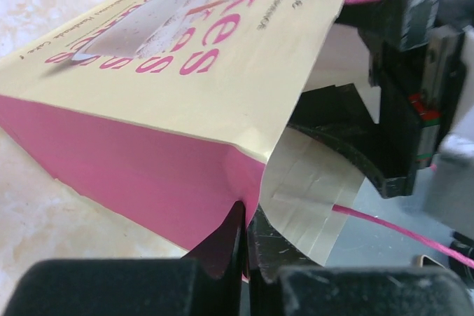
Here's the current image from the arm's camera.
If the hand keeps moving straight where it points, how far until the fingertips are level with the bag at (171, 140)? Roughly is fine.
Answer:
1 cm
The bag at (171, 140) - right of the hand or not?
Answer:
no
